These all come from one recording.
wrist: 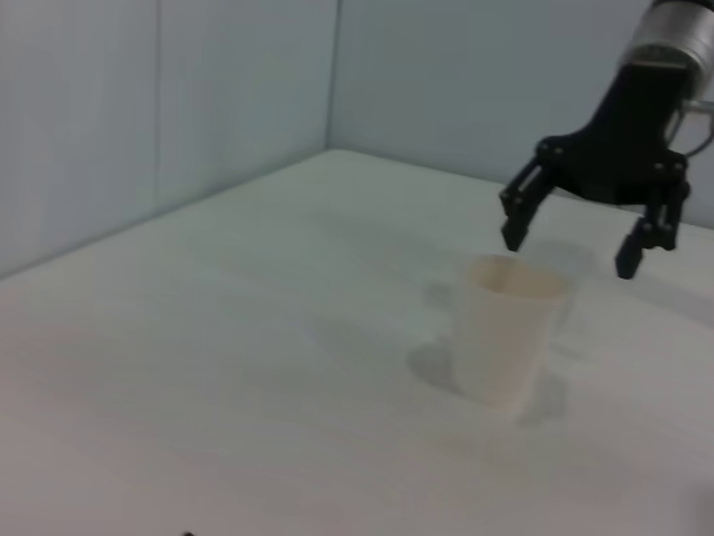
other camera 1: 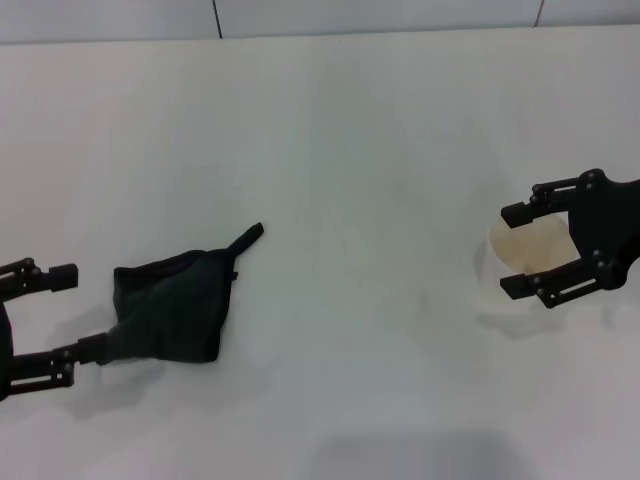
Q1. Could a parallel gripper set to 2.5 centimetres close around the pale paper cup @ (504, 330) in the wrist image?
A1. No

